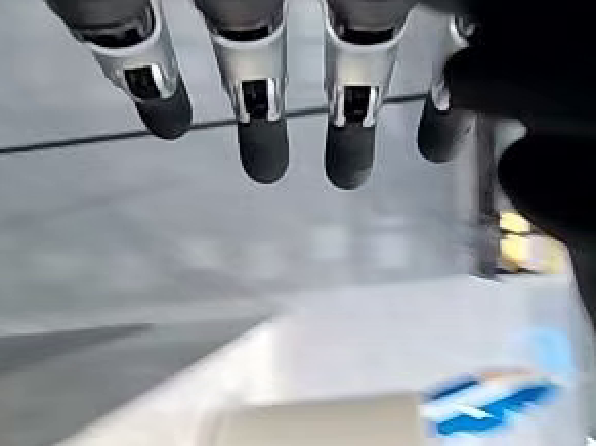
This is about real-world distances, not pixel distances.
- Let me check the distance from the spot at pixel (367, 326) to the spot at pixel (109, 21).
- 0.558 m.
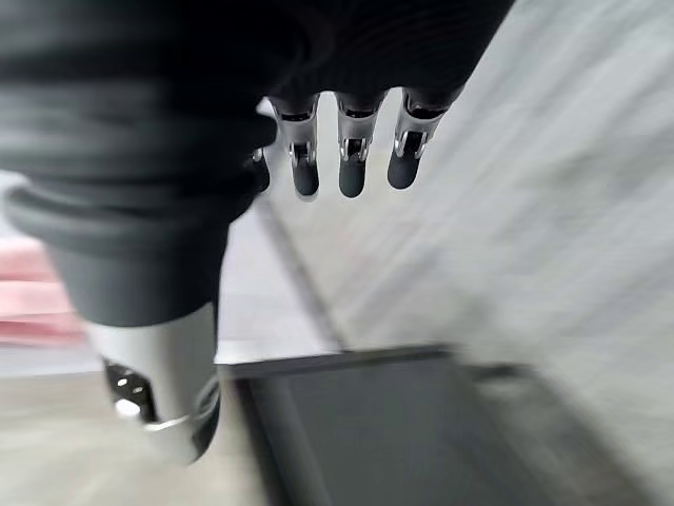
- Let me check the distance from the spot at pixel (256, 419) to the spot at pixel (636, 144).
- 0.690 m.
